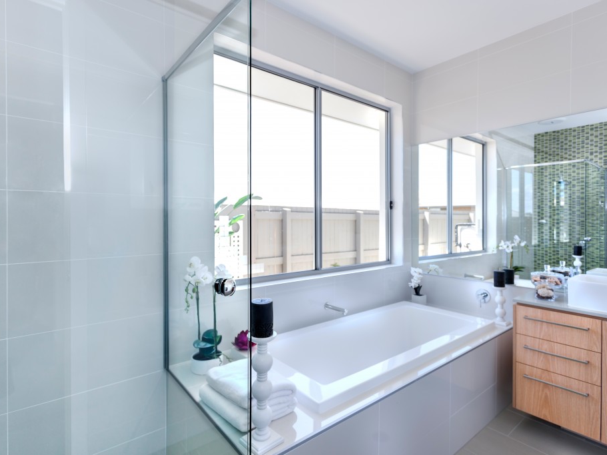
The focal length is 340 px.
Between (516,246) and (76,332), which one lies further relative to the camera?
(516,246)

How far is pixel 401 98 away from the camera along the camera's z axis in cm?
309

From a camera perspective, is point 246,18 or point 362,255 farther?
point 362,255

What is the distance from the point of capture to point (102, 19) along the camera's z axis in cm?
108

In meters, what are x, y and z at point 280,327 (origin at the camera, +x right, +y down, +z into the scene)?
(-0.15, 0.67, 2.27)

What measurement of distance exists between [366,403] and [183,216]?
110 cm

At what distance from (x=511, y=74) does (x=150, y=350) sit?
2.94 meters

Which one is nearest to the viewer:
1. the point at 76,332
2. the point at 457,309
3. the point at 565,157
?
the point at 76,332

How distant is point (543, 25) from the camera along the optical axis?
232cm

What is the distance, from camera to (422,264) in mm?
3150

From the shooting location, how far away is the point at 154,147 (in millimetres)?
1195

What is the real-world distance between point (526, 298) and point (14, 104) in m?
2.70

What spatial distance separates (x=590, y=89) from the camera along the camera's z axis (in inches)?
83.6

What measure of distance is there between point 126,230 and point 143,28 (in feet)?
2.23

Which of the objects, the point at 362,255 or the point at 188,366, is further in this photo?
the point at 362,255

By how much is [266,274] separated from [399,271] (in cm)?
134

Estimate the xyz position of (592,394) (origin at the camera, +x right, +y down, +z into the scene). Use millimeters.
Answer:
(1582, 917, 1820)

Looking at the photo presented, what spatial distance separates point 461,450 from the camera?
193cm

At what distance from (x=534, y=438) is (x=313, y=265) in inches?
69.9

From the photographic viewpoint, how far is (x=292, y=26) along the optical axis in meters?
2.27

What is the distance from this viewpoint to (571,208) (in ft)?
7.44

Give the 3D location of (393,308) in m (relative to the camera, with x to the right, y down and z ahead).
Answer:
(0.77, 0.69, 2.86)

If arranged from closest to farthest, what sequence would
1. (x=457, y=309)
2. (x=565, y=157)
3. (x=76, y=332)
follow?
(x=76, y=332) → (x=565, y=157) → (x=457, y=309)
